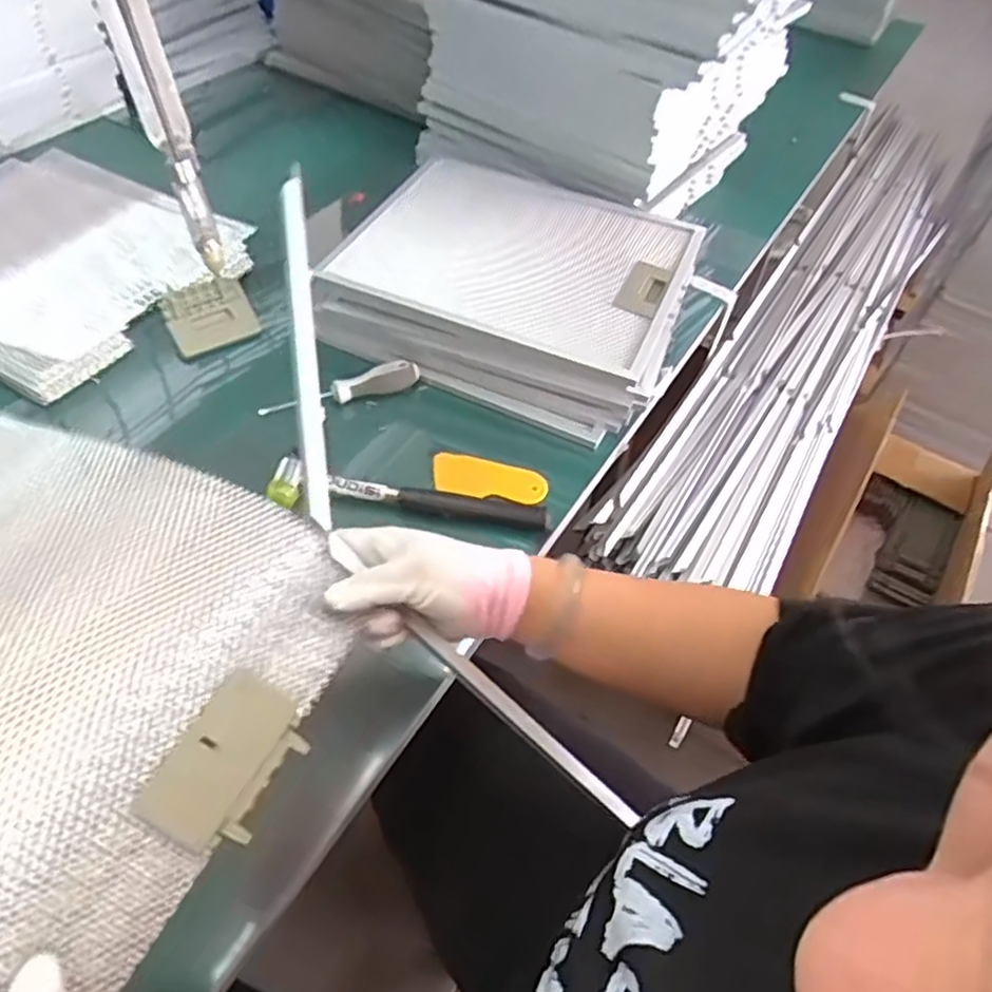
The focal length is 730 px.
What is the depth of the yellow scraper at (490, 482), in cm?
68.0
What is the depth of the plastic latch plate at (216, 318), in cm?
77.1
